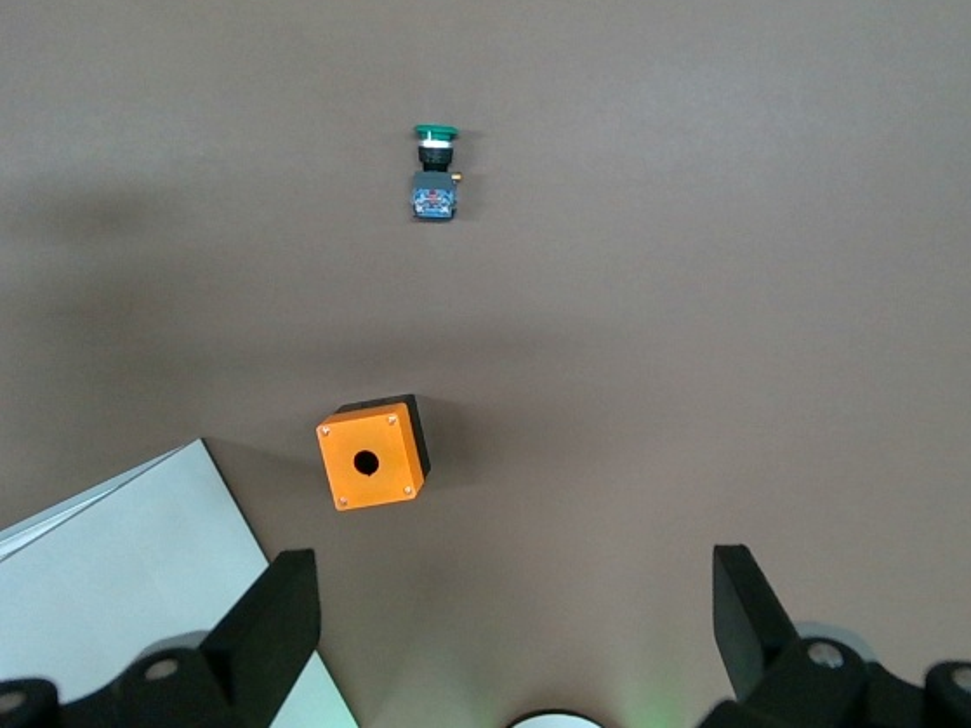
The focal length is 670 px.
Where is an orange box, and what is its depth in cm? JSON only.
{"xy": [372, 440], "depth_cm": 56.9}
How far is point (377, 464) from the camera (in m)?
0.578
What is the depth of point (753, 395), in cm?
61.9
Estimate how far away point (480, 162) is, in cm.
59.1
